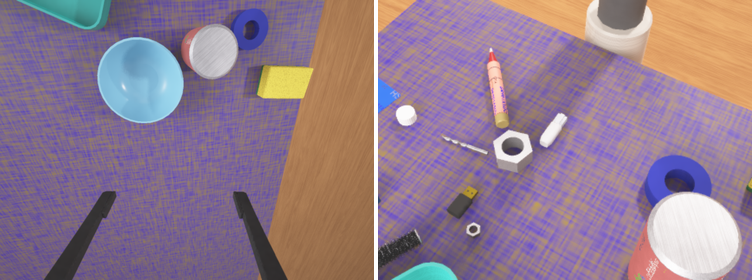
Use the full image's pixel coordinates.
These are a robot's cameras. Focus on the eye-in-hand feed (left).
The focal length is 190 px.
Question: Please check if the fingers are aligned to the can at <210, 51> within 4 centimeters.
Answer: Nope.

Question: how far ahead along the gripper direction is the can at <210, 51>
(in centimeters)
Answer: 20.4 centimeters.

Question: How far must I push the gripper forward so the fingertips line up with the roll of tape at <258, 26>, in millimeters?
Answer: 312 millimeters.

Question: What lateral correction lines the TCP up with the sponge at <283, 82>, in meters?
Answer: 0.207 meters right.

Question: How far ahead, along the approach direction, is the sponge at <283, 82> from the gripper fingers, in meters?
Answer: 0.309 meters.

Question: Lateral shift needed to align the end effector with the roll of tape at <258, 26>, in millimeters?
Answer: 140 millimeters right.

